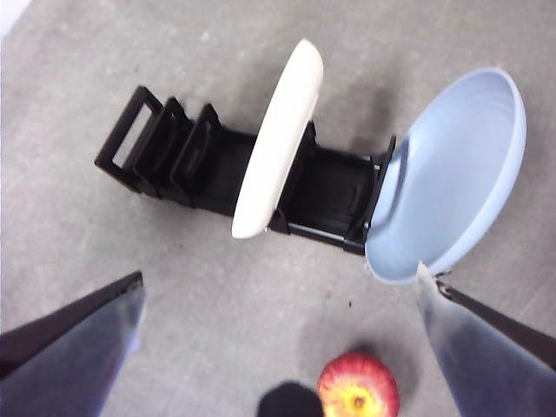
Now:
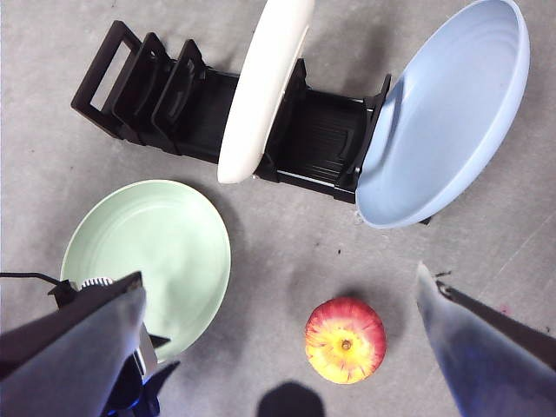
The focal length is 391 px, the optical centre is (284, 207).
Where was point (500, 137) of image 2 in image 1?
[502, 199]
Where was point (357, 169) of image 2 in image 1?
[366, 224]
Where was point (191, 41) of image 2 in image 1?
[209, 105]
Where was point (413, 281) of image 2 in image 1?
[425, 335]
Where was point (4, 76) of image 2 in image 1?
[31, 132]
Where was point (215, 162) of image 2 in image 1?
[229, 216]
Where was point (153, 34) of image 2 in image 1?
[174, 98]
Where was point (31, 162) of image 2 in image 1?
[52, 214]
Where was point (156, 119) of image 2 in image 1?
[174, 175]
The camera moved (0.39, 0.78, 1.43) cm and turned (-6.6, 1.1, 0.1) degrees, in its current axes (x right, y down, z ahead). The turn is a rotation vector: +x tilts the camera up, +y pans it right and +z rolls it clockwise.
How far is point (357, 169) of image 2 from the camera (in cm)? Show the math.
Same point in image 1: (366, 224)
Lens distortion: small
Corrected for the turn = (366, 224) rotated by (6.6, -1.1, -0.1) degrees = (358, 179)
Disparity in y = 179 - 169 = 10 px
Pixels from centre = 179 - 207 = -28 px
Depth = (focal length * move down - pixels from centre * move ahead) / disparity = (391 * 0.78 - (-28) * 1.43) / 10 = (304.98 - (-40.04)) / 10 = 345.02 / 10 = 34.5 cm
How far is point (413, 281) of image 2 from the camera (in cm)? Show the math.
Same point in image 1: (425, 335)
Lens distortion: small
Corrected for the turn = (425, 335) rotated by (6.6, -1.1, -0.1) degrees = (413, 286)
Disparity in y = 286 - 281 = 5 px, too small to triangulate
Estimated depth ≈ 38.3 cm
